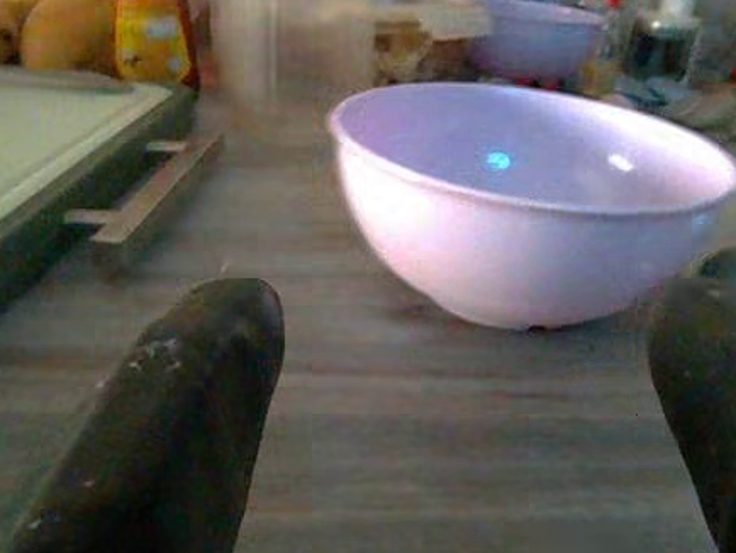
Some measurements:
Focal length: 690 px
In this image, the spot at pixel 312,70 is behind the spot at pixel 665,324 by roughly 32.4 cm.
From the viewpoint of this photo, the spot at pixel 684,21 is 63.4 cm away.
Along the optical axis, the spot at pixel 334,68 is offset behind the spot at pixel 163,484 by 36.4 cm.
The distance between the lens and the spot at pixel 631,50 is 64.5 cm.
